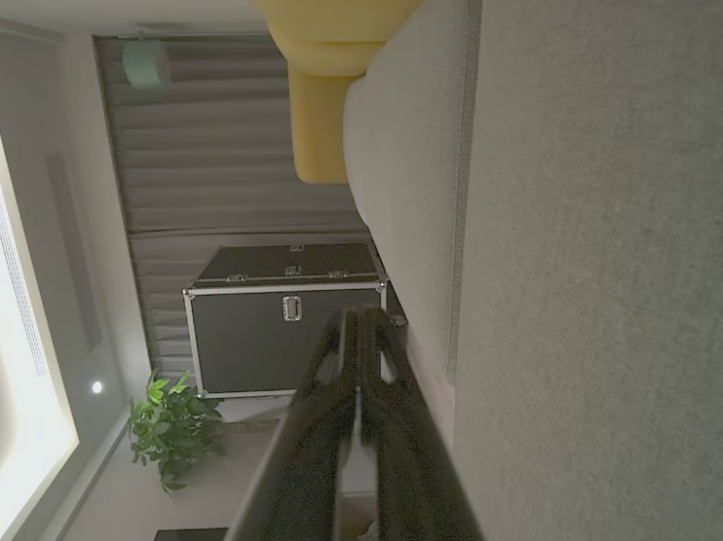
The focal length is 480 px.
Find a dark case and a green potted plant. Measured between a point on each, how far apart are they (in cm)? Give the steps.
Dark case: at (285, 335), depth: about 285.9 cm
Green potted plant: at (169, 425), depth: about 331.8 cm
Gap in the image plane: about 110.8 cm
Depth gap = 331.8 - 285.9 = 45.9 cm
Straight-line distance = sqrt(gap in the image plane^2 + depth gap^2) = sqrt(110.8^2 + 45.9^2) = 119.9 cm
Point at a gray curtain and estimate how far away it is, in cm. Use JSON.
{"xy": [217, 159], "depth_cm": 357.5}
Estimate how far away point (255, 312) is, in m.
2.801
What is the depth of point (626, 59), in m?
0.175
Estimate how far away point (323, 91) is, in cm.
263.0
